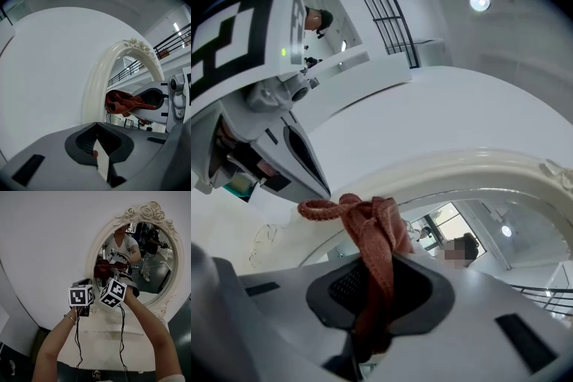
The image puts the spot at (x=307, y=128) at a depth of 0.73 m.
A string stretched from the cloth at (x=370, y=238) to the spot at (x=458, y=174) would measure 0.11 m.
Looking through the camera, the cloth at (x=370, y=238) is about 0.09 m away.
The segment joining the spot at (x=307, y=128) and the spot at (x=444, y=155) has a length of 1.01 m.
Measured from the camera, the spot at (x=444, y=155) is 0.13 m away.
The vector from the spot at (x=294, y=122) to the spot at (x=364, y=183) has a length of 0.11 m.
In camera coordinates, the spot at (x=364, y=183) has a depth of 0.15 m.
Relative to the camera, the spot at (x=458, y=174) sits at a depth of 0.11 m.
